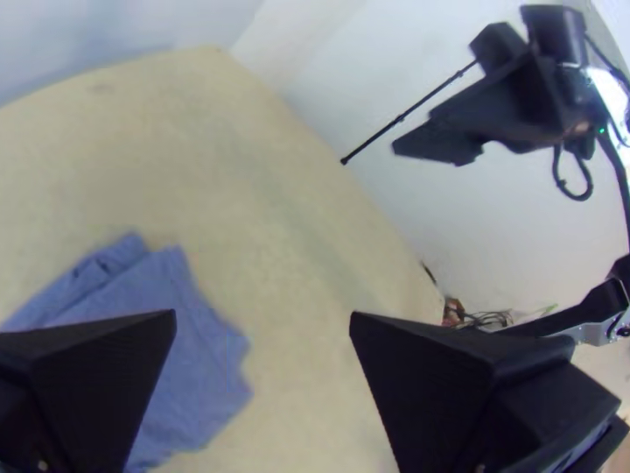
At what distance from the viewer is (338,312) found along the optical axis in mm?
404

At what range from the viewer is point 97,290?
20.3 cm

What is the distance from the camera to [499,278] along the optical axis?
5.725ft

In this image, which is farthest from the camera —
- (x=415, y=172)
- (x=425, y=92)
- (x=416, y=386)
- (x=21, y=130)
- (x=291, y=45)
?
(x=415, y=172)

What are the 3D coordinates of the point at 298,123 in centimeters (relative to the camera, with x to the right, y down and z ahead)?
(-2.6, -21.7, 55.1)

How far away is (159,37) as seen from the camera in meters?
0.48

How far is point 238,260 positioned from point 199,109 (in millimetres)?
236

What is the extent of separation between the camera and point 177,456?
0.623 feet

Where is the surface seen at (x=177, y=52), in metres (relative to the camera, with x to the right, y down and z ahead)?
(-0.225, -0.326, 0.417)

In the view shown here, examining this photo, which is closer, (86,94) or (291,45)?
(86,94)

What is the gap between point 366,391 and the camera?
378 mm

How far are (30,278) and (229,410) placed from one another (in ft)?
0.72

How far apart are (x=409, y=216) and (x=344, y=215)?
1398 millimetres

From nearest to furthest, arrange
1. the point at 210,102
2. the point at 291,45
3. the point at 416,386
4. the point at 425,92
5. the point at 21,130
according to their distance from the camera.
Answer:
the point at 416,386
the point at 21,130
the point at 210,102
the point at 291,45
the point at 425,92

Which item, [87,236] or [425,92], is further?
[425,92]

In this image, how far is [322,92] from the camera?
5.596ft

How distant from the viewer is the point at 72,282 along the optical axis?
0.19 meters

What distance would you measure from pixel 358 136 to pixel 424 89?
52.3cm

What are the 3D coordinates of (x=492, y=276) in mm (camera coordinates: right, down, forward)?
(1199, 251, 1759)

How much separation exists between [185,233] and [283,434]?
0.24 metres

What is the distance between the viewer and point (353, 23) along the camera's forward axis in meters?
1.38

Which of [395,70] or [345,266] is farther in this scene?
[395,70]

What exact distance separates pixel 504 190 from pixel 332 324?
152.7cm
